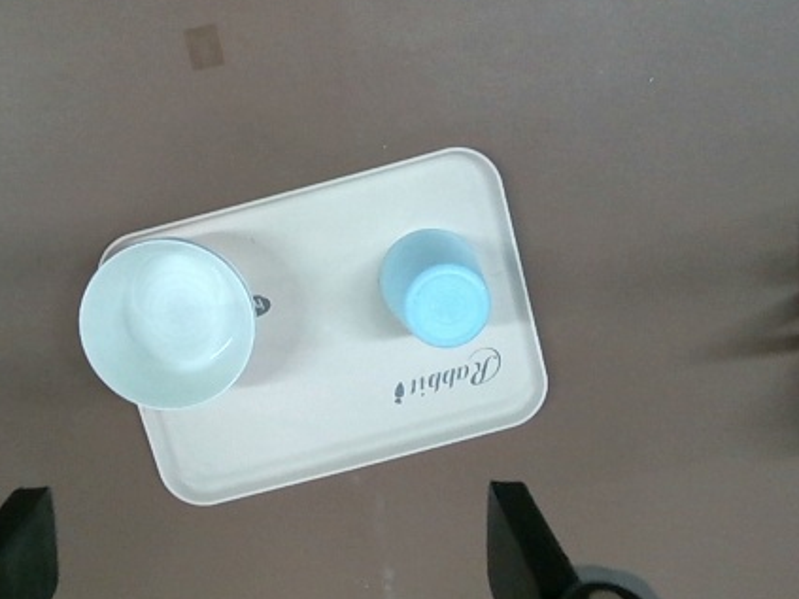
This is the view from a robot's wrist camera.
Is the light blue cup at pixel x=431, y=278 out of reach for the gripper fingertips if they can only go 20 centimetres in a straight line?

Yes.

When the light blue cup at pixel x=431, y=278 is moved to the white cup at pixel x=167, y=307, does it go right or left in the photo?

Left.

